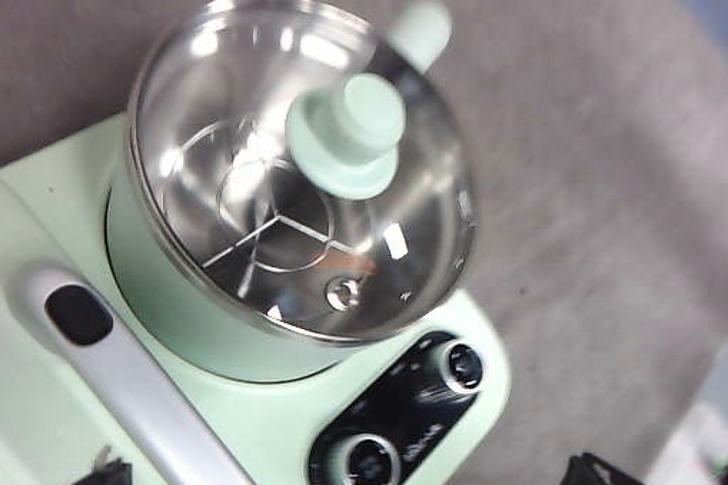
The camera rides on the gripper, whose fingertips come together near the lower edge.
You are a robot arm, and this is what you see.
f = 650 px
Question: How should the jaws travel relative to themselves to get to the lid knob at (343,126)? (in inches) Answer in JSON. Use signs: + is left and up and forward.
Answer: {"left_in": 0.2, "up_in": 2.1, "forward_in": 5.6}

